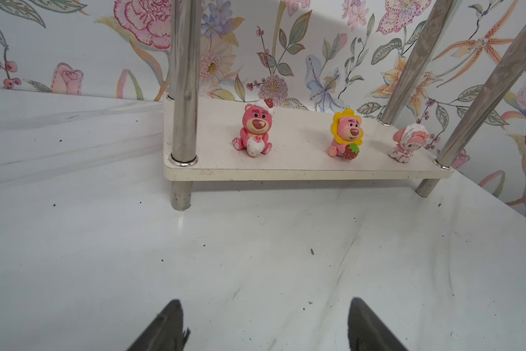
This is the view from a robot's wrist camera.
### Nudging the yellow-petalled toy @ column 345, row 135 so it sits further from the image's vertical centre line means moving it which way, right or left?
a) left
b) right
b

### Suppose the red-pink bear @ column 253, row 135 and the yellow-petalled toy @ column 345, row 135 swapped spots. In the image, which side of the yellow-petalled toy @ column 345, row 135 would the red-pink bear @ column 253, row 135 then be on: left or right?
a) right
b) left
a

